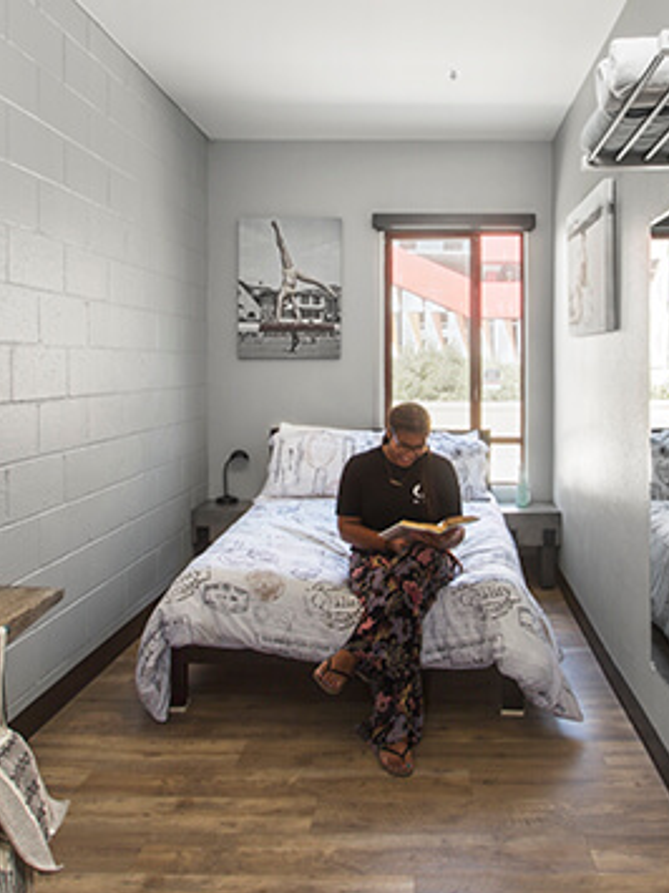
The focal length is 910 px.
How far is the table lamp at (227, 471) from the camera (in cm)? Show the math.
Opposite edges: (239, 449), (225, 505)
Actual size ≈ 33.6 cm
Size in pixels = √((239 − 225)² + (505 − 449)²) = 58 px
Depth = focal length × actual size / size in pixels = 910 × 33.6 / 58 = 527.2 cm
